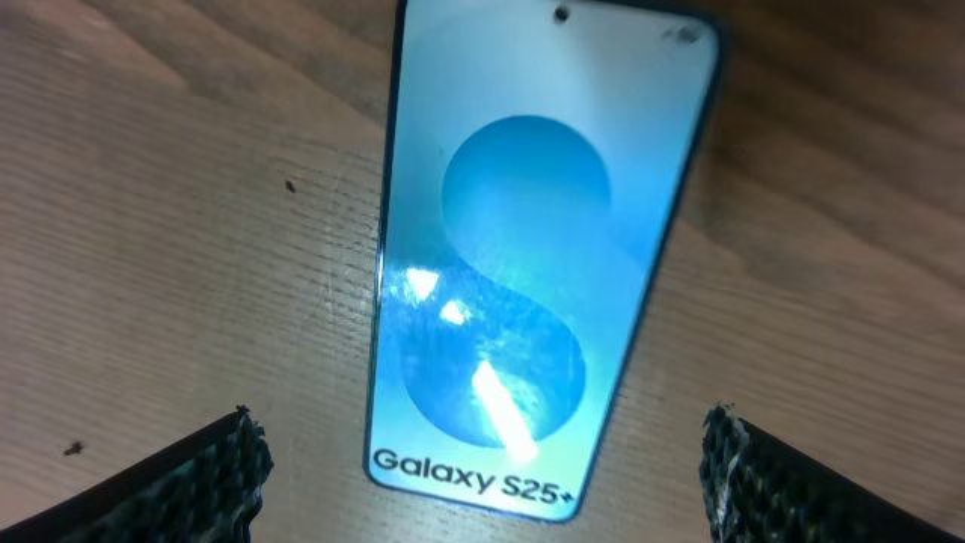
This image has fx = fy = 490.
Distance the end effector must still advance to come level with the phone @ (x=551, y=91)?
About 2 in
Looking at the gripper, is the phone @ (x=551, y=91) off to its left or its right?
Right
